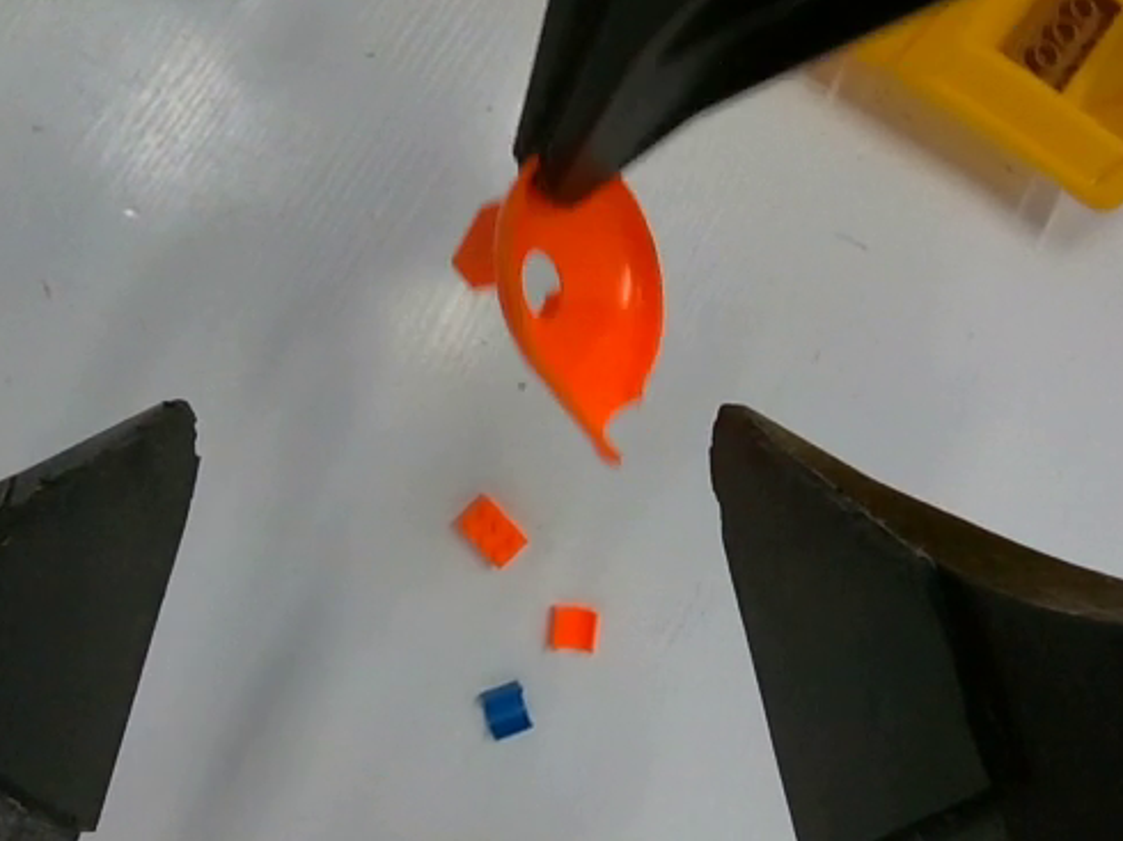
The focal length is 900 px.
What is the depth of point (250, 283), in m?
0.336
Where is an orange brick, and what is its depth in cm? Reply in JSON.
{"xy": [487, 525], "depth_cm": 34.4}
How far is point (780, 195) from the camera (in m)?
0.383
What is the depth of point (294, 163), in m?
0.343
